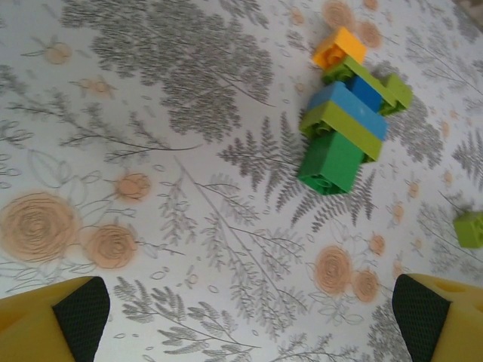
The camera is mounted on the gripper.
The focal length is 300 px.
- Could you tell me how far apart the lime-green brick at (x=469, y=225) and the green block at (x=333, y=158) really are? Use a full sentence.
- The estimated distance from the green block at (x=333, y=158) to the lime-green brick at (x=469, y=225) is 20.8 centimetres.
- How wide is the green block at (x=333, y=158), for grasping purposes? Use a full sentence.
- From the image, the width of the green block at (x=333, y=158) is estimated at 4.2 centimetres.
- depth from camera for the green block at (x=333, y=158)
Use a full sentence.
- The camera sees the green block at (x=333, y=158) at a depth of 22.2 centimetres.
